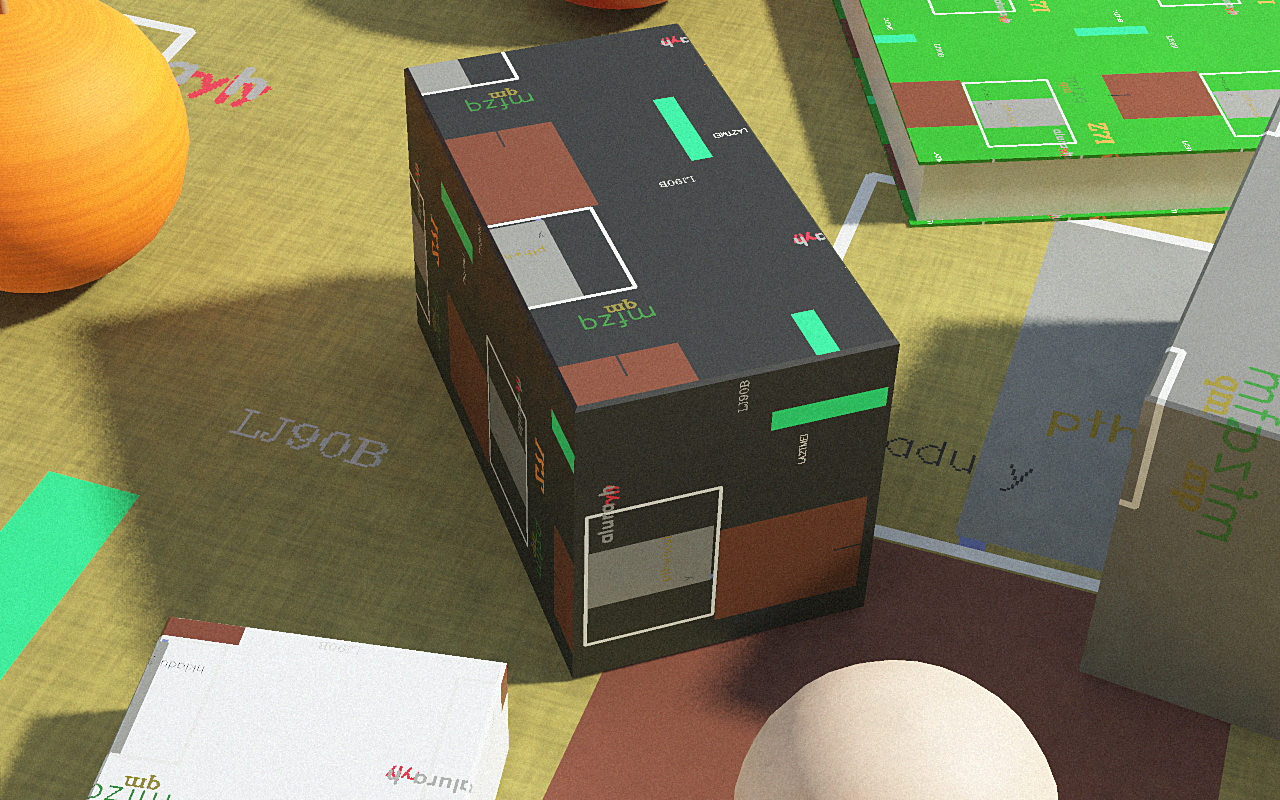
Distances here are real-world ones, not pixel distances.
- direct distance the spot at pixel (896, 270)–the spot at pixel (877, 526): 9.3 cm
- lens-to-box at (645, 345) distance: 39.7 cm
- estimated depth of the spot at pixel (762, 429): 40.2 cm
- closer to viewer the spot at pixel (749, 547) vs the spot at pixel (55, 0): the spot at pixel (749, 547)
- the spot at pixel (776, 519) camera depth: 42.0 cm
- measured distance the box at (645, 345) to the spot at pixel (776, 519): 4.9 cm
